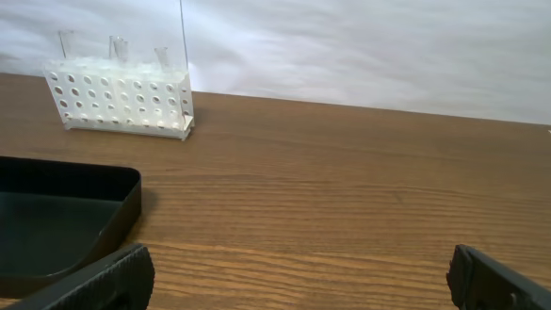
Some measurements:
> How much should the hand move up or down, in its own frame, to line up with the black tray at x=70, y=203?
down 11.6 cm
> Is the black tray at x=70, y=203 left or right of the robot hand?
left
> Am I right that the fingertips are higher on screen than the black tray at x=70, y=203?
no
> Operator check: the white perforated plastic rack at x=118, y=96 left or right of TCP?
left
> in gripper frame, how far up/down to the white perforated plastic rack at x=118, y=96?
down 4.0 cm
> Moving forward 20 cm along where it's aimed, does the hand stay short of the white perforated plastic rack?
yes
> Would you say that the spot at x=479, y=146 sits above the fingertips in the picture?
yes
